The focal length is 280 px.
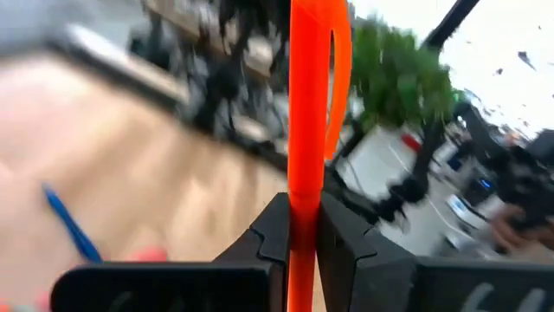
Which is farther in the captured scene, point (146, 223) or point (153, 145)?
point (153, 145)

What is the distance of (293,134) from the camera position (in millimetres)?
87

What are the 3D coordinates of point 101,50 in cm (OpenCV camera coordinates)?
(-46.5, -28.2, 72.9)

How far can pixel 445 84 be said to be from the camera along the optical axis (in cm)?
46.3

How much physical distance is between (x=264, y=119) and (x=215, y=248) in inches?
14.04

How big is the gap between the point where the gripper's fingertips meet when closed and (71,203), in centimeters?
39.9

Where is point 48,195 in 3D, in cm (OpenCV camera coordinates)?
(-30.3, 4.9, 36.6)

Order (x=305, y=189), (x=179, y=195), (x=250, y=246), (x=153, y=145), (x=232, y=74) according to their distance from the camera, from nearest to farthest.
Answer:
(x=250, y=246), (x=305, y=189), (x=179, y=195), (x=153, y=145), (x=232, y=74)

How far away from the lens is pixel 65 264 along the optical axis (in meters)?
0.318

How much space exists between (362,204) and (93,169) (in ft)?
2.250

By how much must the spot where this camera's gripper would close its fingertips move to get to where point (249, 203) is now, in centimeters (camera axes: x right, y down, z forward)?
(-7.2, 7.6, 48.8)

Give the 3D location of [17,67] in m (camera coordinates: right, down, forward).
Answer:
(-0.502, -0.175, 0.534)

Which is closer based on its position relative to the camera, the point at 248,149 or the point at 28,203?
the point at 28,203

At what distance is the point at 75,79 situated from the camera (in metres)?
0.602

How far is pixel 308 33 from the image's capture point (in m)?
0.077

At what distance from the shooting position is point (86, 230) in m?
0.361

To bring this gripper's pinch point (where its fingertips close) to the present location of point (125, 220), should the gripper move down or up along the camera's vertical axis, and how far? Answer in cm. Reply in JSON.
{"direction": "down", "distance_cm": 7.1}

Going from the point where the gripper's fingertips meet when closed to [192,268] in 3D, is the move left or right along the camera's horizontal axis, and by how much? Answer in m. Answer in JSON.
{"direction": "left", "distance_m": 0.021}

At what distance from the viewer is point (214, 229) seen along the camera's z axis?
0.484m

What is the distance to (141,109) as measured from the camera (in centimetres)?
64.8

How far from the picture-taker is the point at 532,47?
3.882 meters

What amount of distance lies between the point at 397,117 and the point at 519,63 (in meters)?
4.978

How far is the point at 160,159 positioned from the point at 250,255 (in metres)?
0.539

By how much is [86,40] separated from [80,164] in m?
0.473

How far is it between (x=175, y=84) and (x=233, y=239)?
0.531 meters

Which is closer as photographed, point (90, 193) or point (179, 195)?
point (90, 193)

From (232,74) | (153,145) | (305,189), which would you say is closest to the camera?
(305,189)
